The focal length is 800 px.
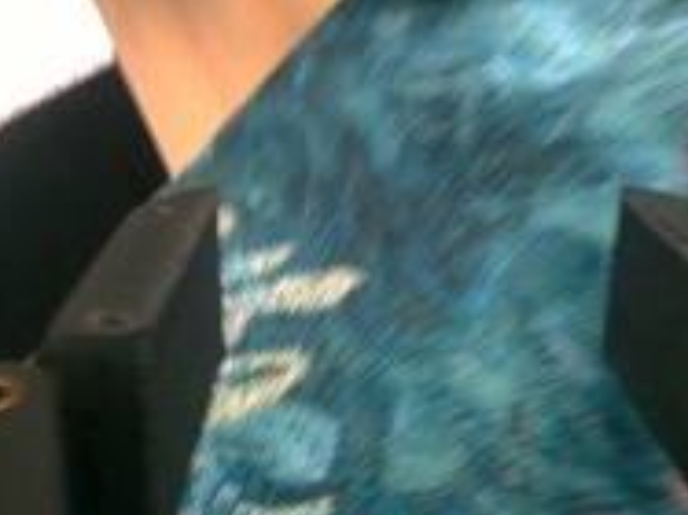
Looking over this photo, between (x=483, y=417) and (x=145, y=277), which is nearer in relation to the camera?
(x=145, y=277)

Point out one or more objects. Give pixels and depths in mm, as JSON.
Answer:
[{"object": "fabric", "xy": [601, 130], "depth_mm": 126}]

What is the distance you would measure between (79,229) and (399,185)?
146mm

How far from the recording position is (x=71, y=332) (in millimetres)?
70

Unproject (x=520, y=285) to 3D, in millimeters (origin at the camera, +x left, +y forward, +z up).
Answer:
(-27, 124, -4)

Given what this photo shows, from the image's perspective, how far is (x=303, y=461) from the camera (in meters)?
0.13

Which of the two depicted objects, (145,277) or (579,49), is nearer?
(145,277)

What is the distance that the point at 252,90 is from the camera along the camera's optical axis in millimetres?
173

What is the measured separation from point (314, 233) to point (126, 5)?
0.316 feet

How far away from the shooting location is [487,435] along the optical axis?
0.12 meters

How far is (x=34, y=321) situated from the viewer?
238 millimetres

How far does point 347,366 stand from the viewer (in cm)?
13.1

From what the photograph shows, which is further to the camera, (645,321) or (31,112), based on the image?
(31,112)

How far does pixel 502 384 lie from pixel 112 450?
67mm

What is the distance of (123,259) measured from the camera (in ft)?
0.28

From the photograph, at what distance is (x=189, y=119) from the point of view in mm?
174

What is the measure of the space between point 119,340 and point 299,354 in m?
0.07

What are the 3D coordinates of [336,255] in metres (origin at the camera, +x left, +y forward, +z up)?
(0.001, 0.138, 0.000)
